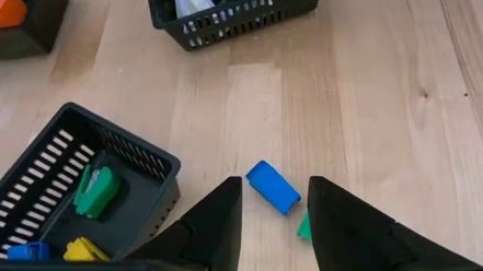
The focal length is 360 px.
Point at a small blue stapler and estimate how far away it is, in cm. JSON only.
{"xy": [273, 188], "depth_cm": 24.5}
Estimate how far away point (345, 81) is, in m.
0.295
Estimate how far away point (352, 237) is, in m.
0.072
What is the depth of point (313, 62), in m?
0.309
